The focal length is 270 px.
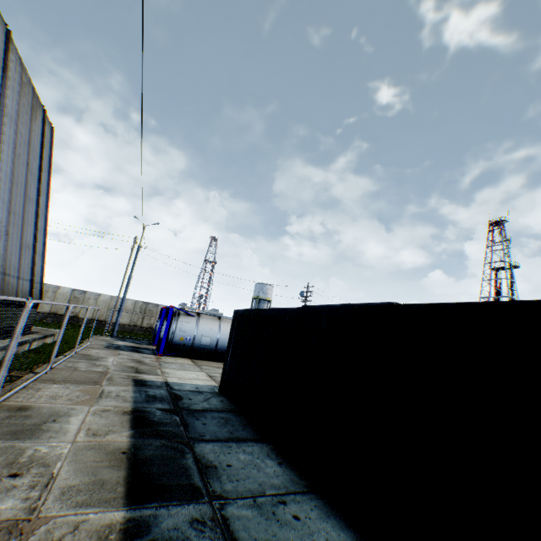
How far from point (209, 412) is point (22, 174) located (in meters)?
12.4

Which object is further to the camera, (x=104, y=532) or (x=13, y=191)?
(x=13, y=191)

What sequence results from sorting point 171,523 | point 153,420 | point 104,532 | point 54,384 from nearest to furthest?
point 104,532 → point 171,523 → point 153,420 → point 54,384

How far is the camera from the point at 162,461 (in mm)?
4418

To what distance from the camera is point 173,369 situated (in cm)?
1249

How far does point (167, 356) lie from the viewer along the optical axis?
650 inches

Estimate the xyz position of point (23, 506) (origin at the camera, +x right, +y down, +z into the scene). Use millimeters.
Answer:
(-2748, 2625, 3006)

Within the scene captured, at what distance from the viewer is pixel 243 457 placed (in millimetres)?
5039

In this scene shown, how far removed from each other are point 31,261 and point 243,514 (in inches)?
566

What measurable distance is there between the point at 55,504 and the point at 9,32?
14.9m

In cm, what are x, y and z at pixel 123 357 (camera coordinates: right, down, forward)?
(-739, 436, 1362)

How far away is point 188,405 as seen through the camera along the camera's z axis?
7605 mm

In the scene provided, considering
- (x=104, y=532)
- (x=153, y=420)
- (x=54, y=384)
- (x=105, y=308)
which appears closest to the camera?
(x=104, y=532)

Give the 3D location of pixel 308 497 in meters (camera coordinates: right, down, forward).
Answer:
(0.57, 3.45, 4.11)

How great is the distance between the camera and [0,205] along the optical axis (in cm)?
957

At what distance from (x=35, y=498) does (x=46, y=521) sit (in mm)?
473

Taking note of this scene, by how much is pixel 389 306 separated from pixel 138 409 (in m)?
6.31

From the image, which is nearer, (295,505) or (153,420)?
(295,505)

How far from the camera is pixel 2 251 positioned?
976 cm

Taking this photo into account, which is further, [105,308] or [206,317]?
[105,308]

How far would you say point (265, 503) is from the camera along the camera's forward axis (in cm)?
379

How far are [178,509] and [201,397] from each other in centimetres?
544

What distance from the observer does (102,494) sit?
3.42m
